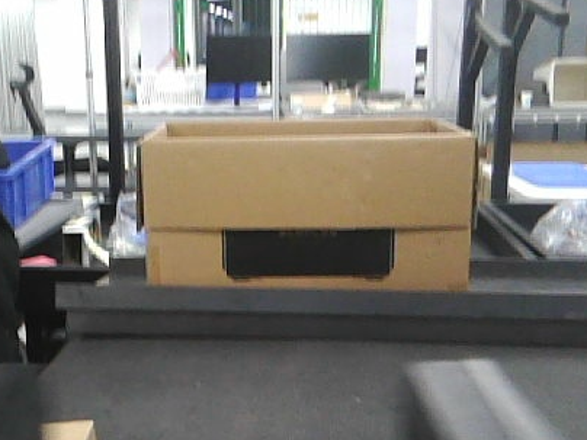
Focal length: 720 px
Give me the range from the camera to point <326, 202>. Close to 99.5cm.
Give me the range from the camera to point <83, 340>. Close to 101.1cm.
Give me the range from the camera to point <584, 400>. Close to 88.6cm.
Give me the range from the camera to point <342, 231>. Close to 101.3cm.
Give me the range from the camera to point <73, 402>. Close to 84.4cm.
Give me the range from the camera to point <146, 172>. Close to 94.8cm.
